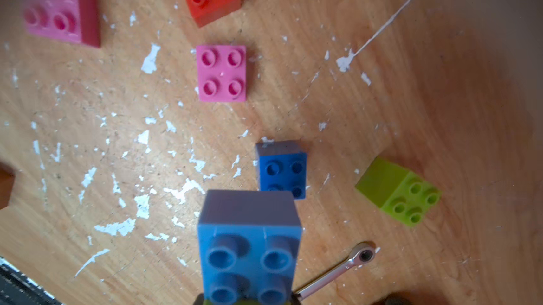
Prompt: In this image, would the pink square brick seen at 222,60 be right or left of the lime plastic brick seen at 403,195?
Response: Left

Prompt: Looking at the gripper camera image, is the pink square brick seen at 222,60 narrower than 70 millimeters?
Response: Yep

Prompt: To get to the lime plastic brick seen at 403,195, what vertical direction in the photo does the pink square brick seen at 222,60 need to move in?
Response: Down

